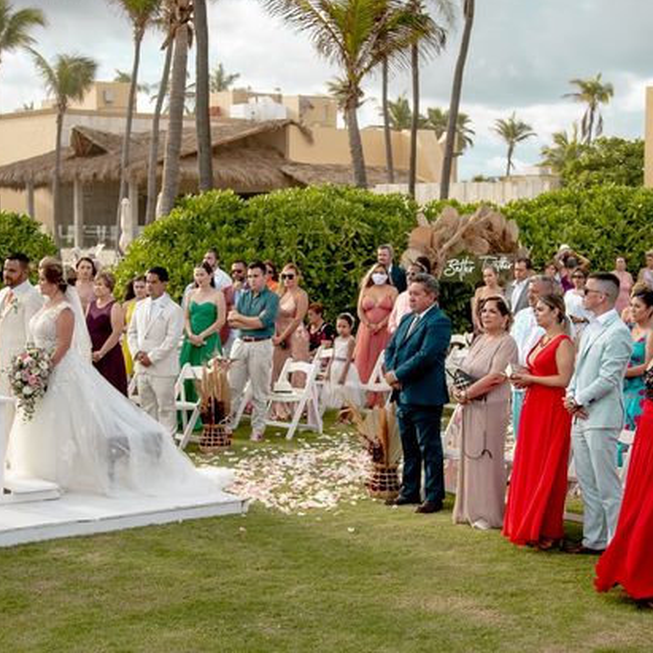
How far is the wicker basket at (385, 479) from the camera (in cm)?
989.1
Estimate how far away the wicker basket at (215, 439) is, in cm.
1213.3
